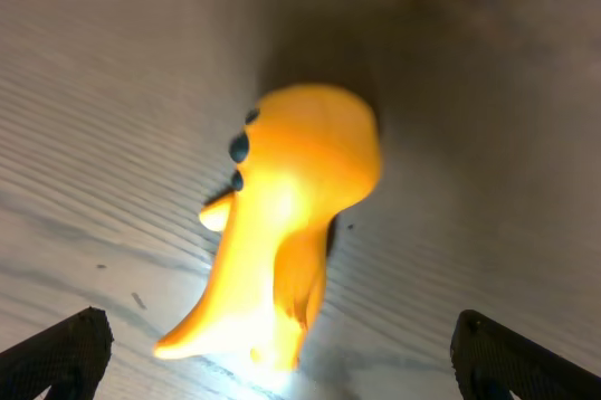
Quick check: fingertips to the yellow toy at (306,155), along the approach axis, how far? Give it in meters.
0.070 meters
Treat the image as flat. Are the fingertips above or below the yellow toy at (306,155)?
Below
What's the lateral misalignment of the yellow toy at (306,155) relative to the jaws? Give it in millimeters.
Right: 13 millimeters
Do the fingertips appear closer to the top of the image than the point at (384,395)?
Yes
